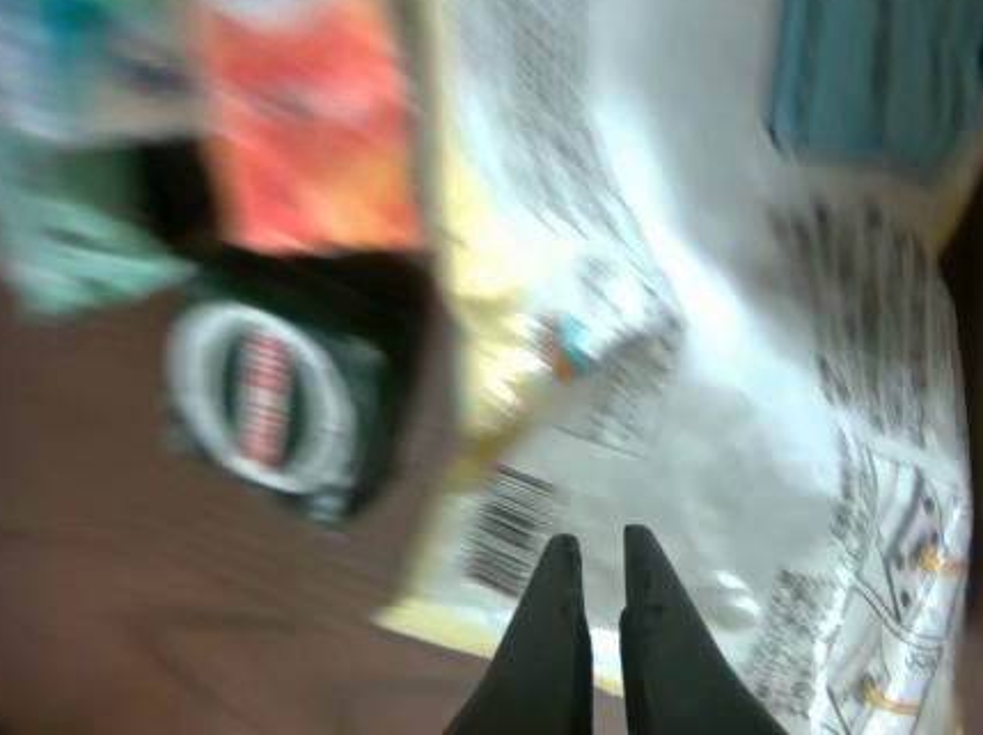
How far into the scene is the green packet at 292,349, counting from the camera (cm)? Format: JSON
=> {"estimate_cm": 19}
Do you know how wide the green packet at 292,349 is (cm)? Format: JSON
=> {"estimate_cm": 7}
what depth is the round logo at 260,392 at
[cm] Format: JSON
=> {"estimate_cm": 20}
